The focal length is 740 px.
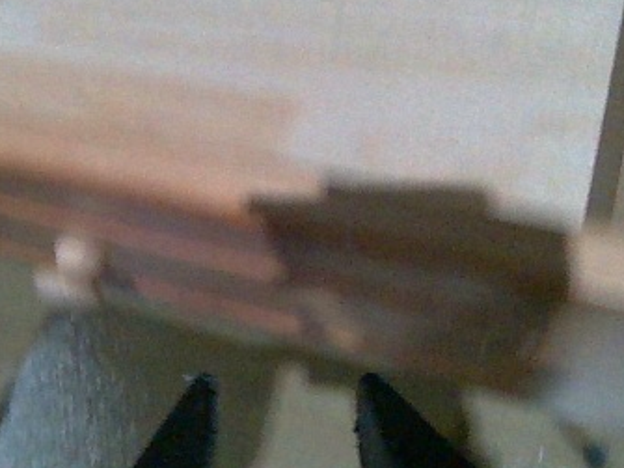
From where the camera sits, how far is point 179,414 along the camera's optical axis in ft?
0.288

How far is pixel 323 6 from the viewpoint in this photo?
309 mm

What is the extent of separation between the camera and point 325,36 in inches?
11.97

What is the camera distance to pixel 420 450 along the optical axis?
0.084 m

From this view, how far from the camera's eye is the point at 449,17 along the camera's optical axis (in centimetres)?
29.7

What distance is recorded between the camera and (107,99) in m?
0.309

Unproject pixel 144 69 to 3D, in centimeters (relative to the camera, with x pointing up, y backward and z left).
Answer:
(7.1, -31.3, 7.2)

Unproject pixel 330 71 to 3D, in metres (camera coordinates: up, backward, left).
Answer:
(0.064, -0.298, -0.007)

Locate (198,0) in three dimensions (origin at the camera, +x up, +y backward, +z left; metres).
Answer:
(0.102, -0.321, 0.050)

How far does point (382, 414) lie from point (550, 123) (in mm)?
207

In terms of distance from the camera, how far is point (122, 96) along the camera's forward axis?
0.309 metres

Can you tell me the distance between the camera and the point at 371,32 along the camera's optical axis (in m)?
0.301

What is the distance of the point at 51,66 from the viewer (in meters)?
0.320
